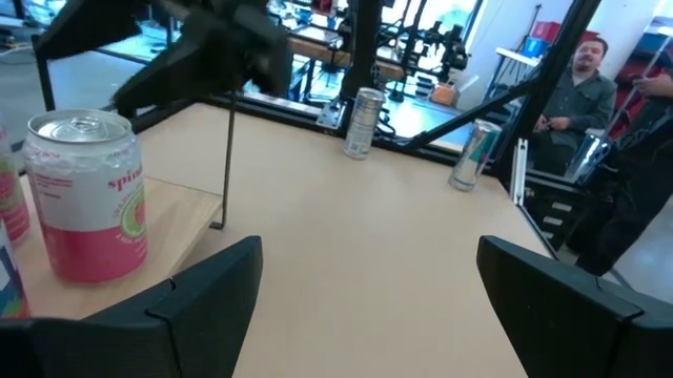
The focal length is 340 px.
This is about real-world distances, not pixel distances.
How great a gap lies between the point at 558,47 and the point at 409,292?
1.902 ft

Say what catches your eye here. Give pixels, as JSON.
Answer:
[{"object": "seated person", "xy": [584, 89]}]

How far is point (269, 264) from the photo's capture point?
0.402 meters

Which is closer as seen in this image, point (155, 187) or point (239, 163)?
point (155, 187)

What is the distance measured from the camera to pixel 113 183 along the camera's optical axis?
0.744 ft

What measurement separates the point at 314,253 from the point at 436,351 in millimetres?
181

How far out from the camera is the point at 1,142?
0.233 metres

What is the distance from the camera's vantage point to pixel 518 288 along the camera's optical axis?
0.282ft

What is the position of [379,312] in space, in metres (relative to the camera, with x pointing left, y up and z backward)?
(-0.044, -0.133, -0.380)

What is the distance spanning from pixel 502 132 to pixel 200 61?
2.355 feet

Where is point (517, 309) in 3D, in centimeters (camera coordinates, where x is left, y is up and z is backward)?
(-4.6, -3.0, -8.7)

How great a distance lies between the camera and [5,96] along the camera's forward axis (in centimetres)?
250.7

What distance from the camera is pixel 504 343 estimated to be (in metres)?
0.382

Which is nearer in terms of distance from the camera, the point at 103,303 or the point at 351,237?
the point at 103,303

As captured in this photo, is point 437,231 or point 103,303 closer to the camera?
point 103,303

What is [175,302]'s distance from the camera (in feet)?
0.210

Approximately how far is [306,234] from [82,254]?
0.268m

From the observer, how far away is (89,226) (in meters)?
0.233
